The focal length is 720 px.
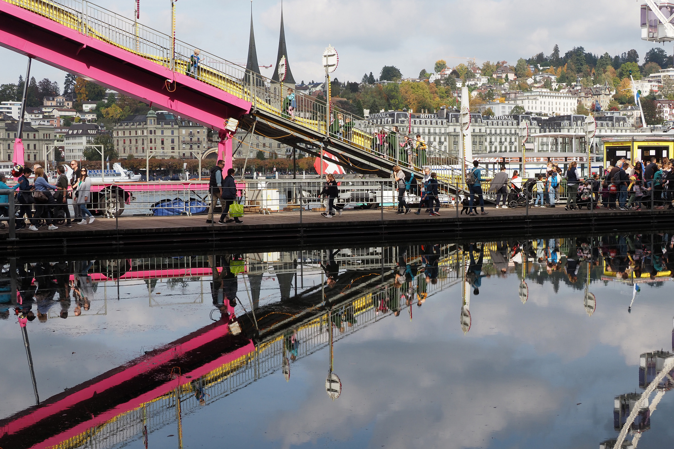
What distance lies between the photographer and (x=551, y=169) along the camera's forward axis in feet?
87.4

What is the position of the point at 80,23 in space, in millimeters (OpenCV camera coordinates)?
(-7586, -5962, 21219)

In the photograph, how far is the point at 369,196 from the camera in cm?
2733

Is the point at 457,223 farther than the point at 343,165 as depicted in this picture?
No

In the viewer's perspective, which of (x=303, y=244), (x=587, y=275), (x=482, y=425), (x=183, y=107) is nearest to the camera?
(x=482, y=425)

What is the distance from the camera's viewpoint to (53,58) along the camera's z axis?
21.2 metres

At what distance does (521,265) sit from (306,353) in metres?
7.67

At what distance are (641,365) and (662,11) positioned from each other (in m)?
45.9

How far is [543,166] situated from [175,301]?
60278 millimetres

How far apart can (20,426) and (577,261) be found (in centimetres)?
1205

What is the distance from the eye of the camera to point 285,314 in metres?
10.3

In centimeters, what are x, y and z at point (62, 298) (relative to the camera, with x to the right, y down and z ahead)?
(-438, 118, 1143)

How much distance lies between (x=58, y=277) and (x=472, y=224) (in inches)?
480

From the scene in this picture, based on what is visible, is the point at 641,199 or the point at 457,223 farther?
the point at 641,199

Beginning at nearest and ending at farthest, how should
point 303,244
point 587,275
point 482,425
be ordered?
1. point 482,425
2. point 587,275
3. point 303,244

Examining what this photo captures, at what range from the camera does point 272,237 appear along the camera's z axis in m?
19.4

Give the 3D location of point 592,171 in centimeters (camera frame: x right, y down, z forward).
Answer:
(2095, -435, 5888)

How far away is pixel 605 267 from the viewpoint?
1434cm

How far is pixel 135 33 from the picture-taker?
22.2 m

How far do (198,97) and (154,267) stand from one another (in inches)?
395

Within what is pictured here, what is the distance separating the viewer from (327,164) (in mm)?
31969

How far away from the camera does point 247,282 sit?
13.0 m
